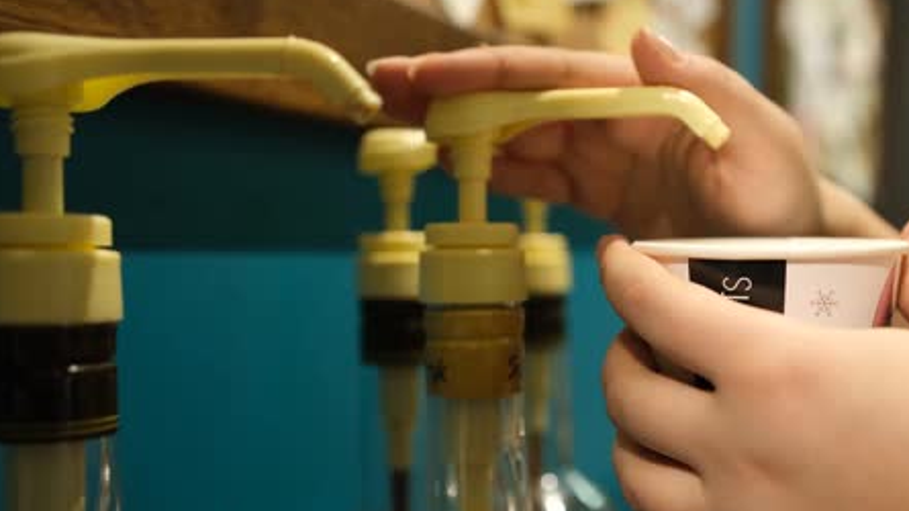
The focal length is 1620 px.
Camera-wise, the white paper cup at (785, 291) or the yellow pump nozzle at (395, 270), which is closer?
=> The closer one is the white paper cup.
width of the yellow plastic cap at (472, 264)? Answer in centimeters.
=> I'd say 3.6 cm.
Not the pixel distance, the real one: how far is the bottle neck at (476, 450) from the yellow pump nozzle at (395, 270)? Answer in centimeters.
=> Somewhere around 11.1 cm.
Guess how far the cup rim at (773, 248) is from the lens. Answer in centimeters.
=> It's 52.1 cm away.
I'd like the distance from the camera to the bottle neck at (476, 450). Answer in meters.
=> Somewhere near 0.578 m.
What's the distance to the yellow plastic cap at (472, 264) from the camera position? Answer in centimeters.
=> Close to 56.0 cm.
